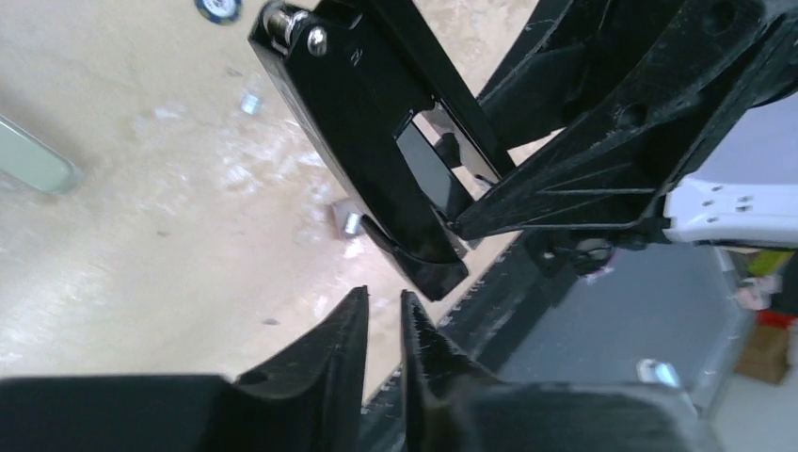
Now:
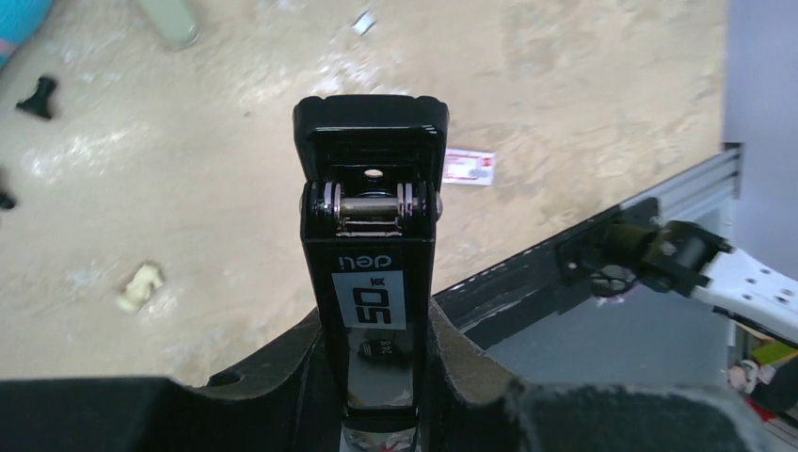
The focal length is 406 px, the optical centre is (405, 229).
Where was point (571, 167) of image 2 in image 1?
hidden
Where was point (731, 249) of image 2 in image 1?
[678, 182]
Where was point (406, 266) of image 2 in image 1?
moved
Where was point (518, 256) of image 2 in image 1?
[494, 267]
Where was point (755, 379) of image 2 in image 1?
[760, 293]
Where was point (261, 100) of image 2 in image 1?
[171, 214]
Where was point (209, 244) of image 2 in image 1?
hidden
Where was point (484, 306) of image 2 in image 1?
[478, 330]
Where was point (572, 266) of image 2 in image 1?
[548, 255]
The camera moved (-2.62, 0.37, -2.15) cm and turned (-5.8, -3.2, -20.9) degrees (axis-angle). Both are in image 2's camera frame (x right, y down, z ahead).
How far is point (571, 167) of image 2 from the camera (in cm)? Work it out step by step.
Match in image 1: hidden, so can't triangulate
Depth by eye ≈ 54.6 cm
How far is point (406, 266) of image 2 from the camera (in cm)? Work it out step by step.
Match in image 1: it moved, so can't triangulate
Depth by eye ≈ 8.9 cm
